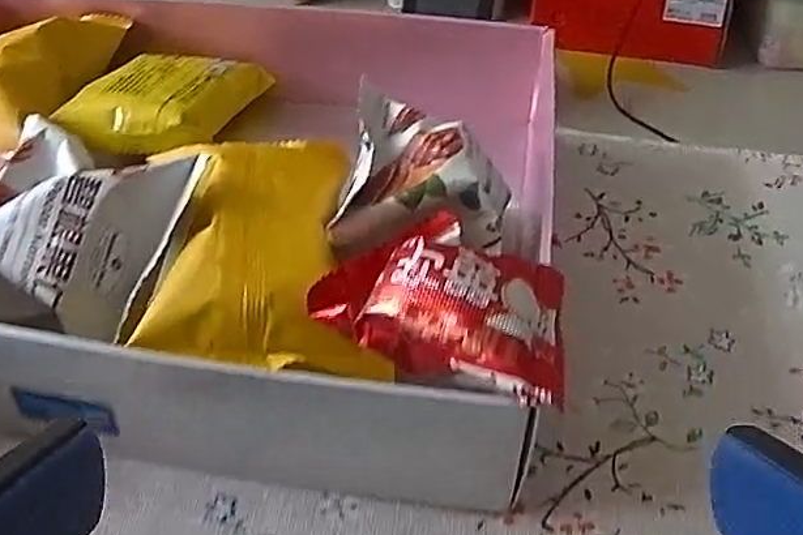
1. Is the red pouch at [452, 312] wider than what fits between fingers that open to 0.08 m?
No
2. If you use the red pouch as a reference, is the pink box at [293, 429] on the left or the right in the photo?
left
3. is the pink box at [293, 429] down or up from the red pouch in the frame
down
